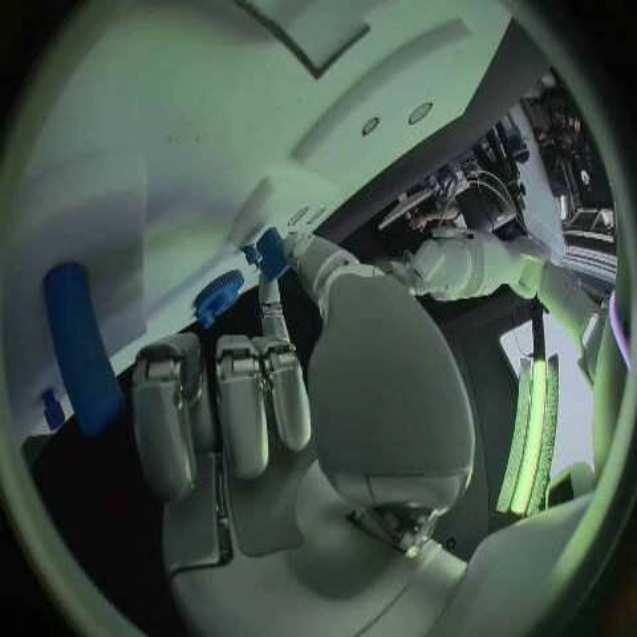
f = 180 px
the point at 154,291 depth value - 91mm
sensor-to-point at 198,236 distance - 88mm
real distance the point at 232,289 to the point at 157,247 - 116mm
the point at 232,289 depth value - 182mm
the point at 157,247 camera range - 66mm
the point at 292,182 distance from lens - 101mm
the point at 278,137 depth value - 66mm
